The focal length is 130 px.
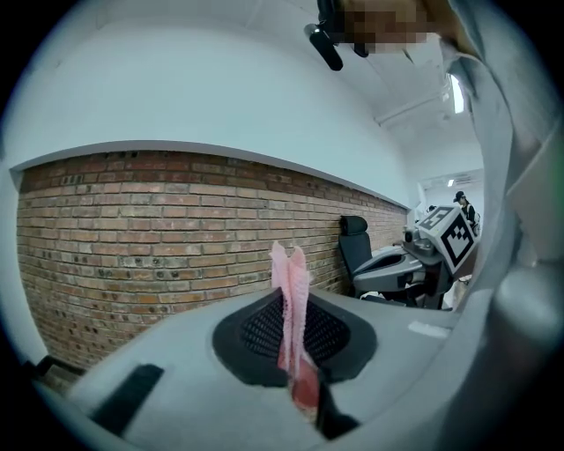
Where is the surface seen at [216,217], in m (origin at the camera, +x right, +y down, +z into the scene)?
(-0.344, -0.034, 0.628)

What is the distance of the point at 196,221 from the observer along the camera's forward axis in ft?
1.896

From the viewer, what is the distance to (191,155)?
0.565 meters

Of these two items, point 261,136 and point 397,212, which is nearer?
point 261,136

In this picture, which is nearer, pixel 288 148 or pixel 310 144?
pixel 288 148

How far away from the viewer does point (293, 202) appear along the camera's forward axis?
86.2cm

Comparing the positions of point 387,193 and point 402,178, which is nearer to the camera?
point 387,193

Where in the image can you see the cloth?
[291,290]

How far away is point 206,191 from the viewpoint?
608 millimetres

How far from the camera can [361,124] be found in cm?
123.2

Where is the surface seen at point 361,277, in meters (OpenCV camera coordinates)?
(0.115, 0.079, 0.174)

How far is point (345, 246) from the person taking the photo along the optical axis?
0.899 meters

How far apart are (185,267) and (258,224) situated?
43.9 cm

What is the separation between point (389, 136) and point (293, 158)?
255.8 centimetres

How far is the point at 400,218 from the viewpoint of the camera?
212.5cm

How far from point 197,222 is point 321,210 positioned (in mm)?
814

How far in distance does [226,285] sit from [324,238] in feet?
2.430

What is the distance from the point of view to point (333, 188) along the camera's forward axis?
1.071 meters
